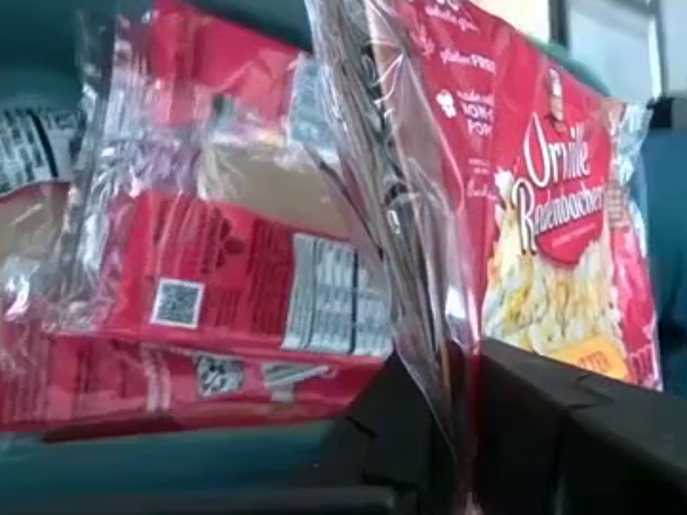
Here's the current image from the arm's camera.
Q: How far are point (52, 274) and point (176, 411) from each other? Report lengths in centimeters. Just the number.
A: 5.9
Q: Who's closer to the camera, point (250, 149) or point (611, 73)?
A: point (250, 149)
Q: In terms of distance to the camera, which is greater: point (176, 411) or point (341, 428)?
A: point (176, 411)
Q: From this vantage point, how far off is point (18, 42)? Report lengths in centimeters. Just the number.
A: 20.6
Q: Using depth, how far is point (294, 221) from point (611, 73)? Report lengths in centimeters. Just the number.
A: 142.1
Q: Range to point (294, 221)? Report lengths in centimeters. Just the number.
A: 20.2
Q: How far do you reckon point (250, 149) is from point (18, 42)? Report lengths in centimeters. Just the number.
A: 8.4
